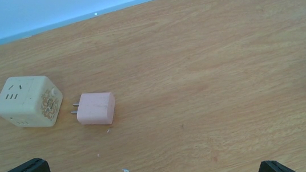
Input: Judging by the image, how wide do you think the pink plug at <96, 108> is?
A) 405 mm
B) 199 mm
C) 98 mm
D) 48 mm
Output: D)
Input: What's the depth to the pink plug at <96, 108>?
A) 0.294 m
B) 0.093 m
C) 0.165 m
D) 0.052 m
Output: A)
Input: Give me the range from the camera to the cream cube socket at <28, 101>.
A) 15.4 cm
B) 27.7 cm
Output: B)
